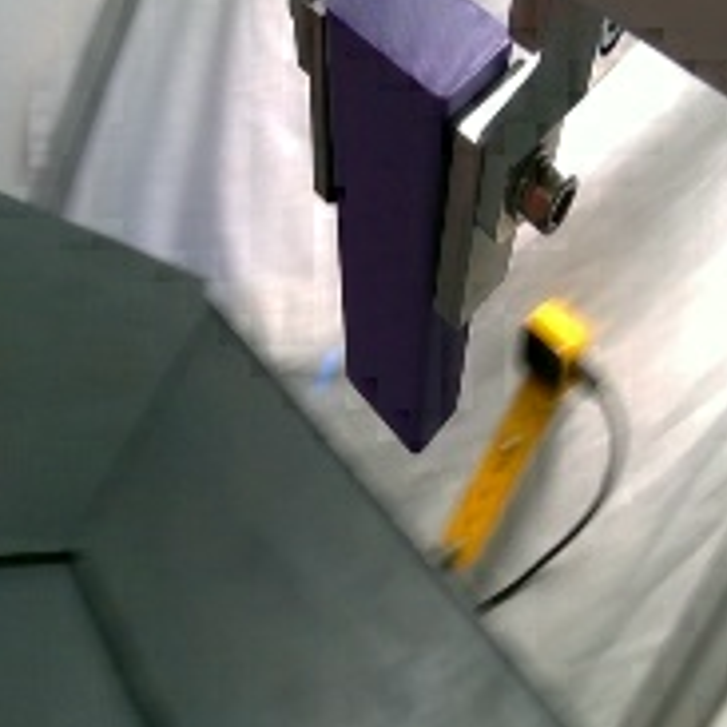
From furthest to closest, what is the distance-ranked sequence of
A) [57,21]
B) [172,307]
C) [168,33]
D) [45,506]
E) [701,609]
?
[57,21]
[168,33]
[172,307]
[45,506]
[701,609]

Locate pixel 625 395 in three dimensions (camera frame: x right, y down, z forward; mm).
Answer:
(220, 20, 520)

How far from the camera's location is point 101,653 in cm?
44.5

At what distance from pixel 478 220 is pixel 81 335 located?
47.3 cm

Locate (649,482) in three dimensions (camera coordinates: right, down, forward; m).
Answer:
(0.231, 0.072, 0.500)

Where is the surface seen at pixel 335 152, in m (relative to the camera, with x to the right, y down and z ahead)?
(-0.006, -0.034, 0.133)

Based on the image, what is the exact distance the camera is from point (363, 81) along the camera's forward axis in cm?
11.7

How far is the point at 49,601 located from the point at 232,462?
0.511ft

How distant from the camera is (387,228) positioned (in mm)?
132

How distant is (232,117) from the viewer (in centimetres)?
77.9

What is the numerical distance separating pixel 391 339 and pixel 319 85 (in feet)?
0.162

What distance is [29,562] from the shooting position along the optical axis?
1.528ft

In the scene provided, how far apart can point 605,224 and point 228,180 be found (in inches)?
17.48

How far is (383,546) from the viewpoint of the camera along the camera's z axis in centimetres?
48.8

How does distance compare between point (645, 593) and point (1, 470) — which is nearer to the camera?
point (1, 470)

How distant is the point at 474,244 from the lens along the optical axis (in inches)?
4.53

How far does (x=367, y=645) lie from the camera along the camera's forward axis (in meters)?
0.445

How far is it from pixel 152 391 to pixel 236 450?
9.6 cm

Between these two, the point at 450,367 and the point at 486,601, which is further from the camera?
the point at 486,601

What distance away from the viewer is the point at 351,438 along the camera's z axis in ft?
2.080

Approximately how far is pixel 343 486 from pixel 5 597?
251mm

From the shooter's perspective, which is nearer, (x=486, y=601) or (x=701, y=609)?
(x=701, y=609)

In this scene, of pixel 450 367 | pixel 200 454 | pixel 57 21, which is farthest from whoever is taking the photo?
pixel 57 21
